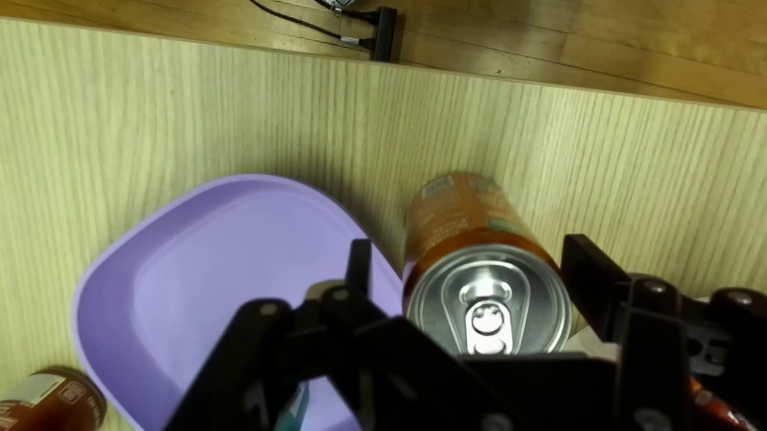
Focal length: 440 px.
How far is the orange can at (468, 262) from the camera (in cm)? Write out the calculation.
Real size ~ 5.0 cm
Endpoints: (405, 263), (554, 262)
Size in the image = sqrt((554 - 405)**2 + (263 - 262)**2) = 149 px
Distance = focal length * real size / size in the image = 440 * 5.0 / 149 = 14.8 cm
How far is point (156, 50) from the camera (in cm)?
22.6
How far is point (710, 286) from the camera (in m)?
0.246
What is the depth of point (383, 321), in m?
0.098
